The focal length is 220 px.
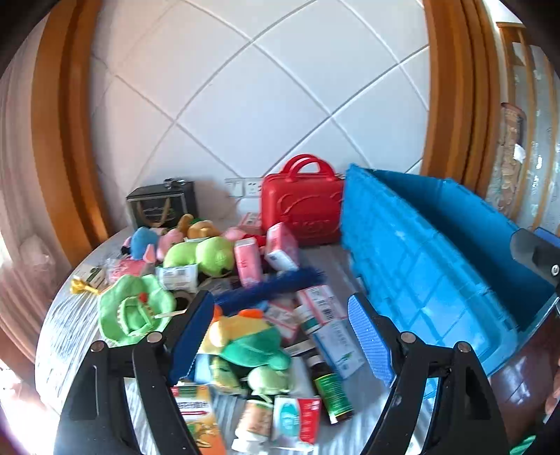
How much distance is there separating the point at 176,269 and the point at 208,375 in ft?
0.855

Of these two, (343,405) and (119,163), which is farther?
(119,163)

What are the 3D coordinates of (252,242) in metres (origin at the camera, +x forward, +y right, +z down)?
(0.505, -0.062, 0.013)

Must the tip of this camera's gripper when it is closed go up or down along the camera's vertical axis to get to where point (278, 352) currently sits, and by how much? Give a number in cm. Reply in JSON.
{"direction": "down", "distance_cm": 15.2}

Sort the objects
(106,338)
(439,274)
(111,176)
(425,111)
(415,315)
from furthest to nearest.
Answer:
1. (111,176)
2. (425,111)
3. (106,338)
4. (415,315)
5. (439,274)

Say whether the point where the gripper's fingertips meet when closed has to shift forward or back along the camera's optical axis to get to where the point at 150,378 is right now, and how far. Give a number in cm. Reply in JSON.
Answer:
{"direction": "back", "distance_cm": 8.1}

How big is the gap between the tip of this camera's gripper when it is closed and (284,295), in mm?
379

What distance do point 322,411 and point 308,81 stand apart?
92.8cm

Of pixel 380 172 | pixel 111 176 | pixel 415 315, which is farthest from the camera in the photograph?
pixel 111 176

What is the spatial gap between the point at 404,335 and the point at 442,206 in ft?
2.399

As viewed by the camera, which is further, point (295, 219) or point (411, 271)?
point (295, 219)

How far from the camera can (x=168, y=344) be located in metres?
0.068

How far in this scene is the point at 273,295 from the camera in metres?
0.482

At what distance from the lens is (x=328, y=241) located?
28.16 inches

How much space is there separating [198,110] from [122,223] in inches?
26.06

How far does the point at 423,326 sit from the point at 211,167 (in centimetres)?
82.1

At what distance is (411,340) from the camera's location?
68 millimetres

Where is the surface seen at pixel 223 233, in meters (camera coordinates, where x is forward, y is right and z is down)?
(0.645, -0.168, -0.011)

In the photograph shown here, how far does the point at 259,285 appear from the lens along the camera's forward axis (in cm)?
48.0

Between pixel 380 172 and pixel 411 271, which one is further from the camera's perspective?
pixel 380 172

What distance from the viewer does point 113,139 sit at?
2.148 ft

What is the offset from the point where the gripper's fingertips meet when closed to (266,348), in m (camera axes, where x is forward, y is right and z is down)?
(0.176, -0.019, 0.140)

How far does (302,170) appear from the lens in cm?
80.1

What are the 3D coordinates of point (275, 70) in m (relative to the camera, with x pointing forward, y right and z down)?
(0.597, -0.012, -0.592)

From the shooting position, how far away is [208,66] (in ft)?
1.858

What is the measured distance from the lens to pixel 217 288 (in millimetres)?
496

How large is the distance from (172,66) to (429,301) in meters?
0.992
